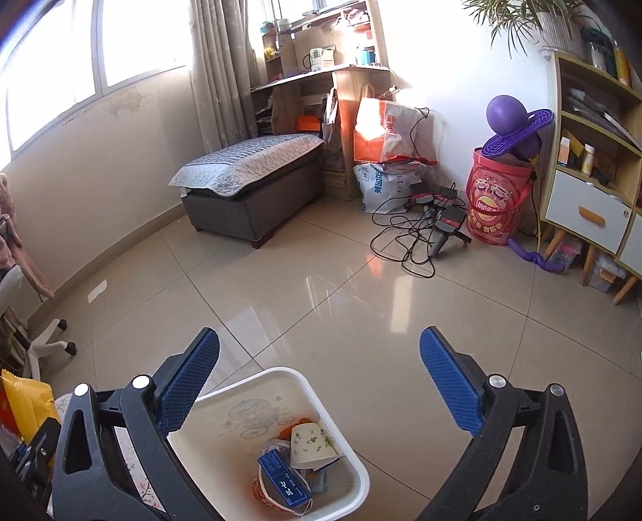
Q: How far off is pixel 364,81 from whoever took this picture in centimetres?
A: Depth: 98.3 cm.
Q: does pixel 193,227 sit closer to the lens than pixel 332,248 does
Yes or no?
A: no
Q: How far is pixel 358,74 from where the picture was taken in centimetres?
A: Close to 94.0 cm.
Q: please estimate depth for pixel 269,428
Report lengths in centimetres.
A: It's 37.7 cm away.
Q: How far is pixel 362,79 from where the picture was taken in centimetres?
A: 96.9 cm, roughly.
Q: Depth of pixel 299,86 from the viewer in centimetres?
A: Looks like 134.6 cm.
